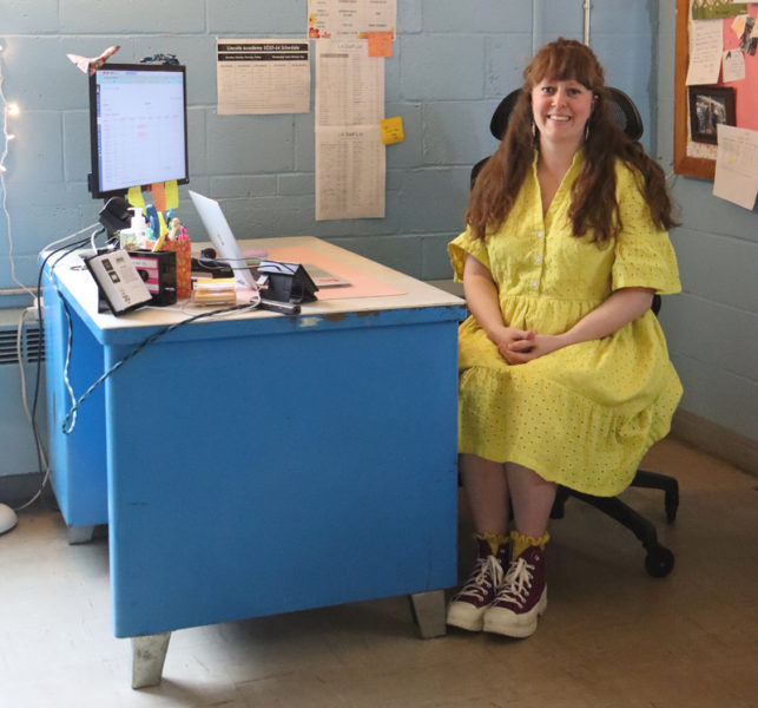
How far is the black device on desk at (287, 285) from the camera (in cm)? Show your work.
Edges: (256, 281), (318, 288)
True span ≈ 12.3 cm
Span in pixels = √((318 - 256)² + (288 - 281)²) = 62 px
Focal length ≈ 1130 px
Distance from the camera = focal length × true span / span in pixels = 1130 × 12.3 / 62 = 224.2 cm
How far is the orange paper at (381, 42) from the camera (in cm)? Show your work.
Edges: (366, 40), (393, 40)
True span ≈ 8.1 cm
Span in pixels = 393 - 366 = 27 px
Distance from the camera = focal length × true span / span in pixels = 1130 × 8.1 / 27 = 339.0 cm
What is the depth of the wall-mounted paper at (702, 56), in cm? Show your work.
Edges: (707, 20), (703, 85)
True span ≈ 19.3 cm
Span in pixels = √((707 - 703)² + (85 - 20)²) = 65 px
Distance from the camera = focal length × true span / span in pixels = 1130 × 19.3 / 65 = 335.5 cm
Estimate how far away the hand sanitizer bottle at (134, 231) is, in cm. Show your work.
Edges: (131, 207), (131, 249)
True span ≈ 9.2 cm
Span in pixels = 249 - 207 = 42 px
Distance from the camera = focal length × true span / span in pixels = 1130 × 9.2 / 42 = 247.5 cm
